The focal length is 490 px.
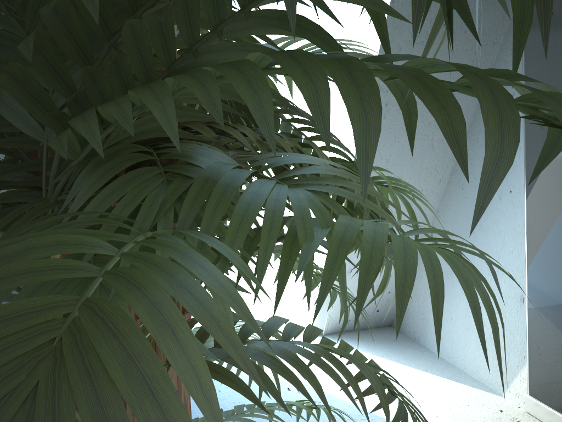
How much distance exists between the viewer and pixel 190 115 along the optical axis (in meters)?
0.34

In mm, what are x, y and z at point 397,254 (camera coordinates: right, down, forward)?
(62, 23, 257)

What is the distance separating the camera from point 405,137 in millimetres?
1807

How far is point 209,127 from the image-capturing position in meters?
0.51

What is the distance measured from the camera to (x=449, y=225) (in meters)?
2.02

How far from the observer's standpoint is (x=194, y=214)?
0.30m

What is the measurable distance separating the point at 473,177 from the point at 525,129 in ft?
1.03

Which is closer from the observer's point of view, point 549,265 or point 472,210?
point 549,265

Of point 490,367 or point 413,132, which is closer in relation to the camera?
point 413,132

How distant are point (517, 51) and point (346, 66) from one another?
0.12 meters

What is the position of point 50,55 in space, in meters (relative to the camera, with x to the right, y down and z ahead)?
(-0.14, -0.09, 0.29)

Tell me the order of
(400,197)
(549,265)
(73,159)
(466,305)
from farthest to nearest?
(466,305) > (549,265) > (400,197) > (73,159)

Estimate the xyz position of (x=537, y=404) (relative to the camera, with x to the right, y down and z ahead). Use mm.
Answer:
(830, 626, 1578)

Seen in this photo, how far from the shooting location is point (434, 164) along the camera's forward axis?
6.32ft

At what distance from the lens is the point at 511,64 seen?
160 cm

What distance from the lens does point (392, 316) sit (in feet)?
8.41

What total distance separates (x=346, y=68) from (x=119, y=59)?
0.47 feet

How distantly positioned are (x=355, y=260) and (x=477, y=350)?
0.62 m

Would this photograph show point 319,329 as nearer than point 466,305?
Yes

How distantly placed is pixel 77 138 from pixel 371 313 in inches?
91.8

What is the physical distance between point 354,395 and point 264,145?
5.10 feet

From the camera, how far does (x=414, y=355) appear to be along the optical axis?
7.16 ft

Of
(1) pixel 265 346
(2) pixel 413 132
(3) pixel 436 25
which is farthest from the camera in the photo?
(1) pixel 265 346
